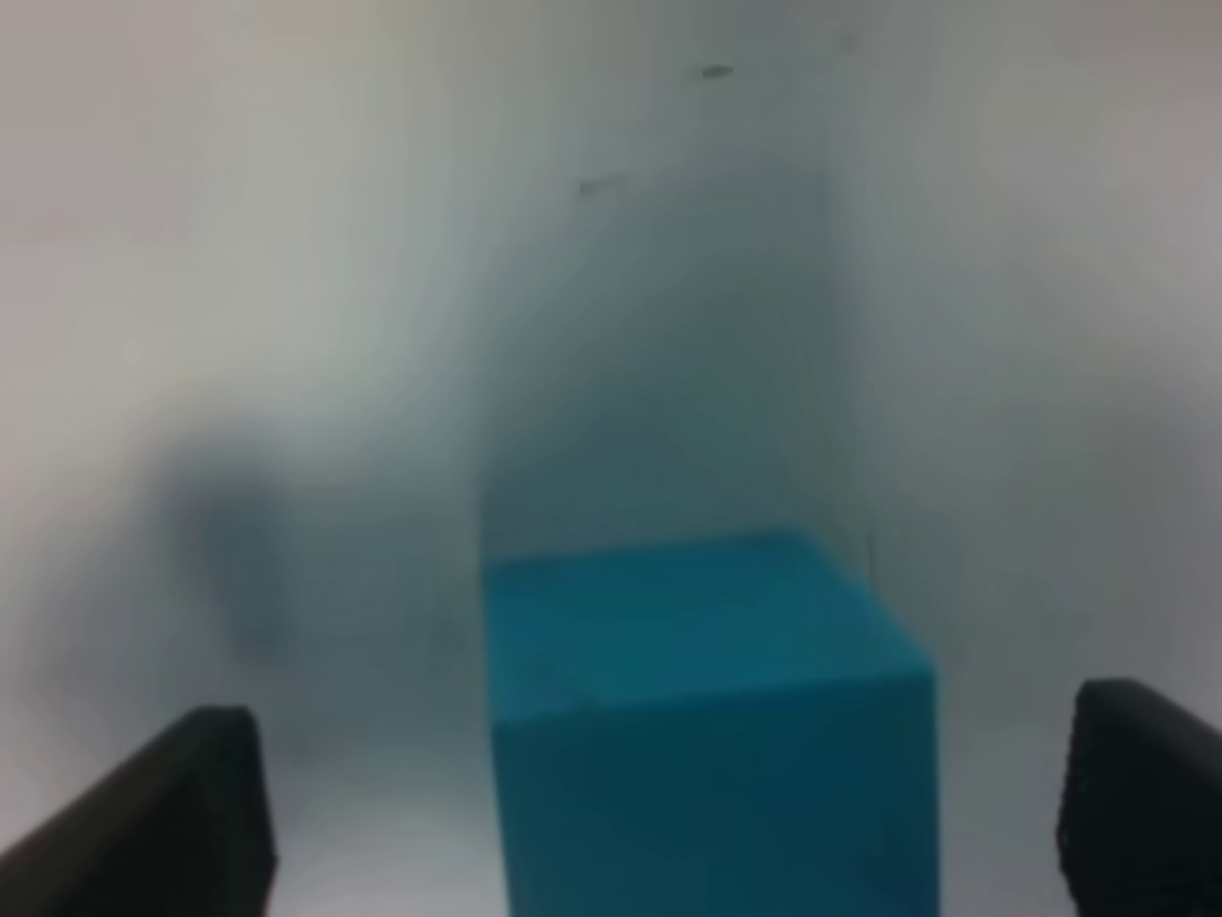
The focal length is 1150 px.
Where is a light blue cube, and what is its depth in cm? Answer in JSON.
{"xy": [715, 746], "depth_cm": 9.6}
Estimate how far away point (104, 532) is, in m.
0.121
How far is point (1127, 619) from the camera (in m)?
0.139
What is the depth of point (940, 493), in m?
0.133
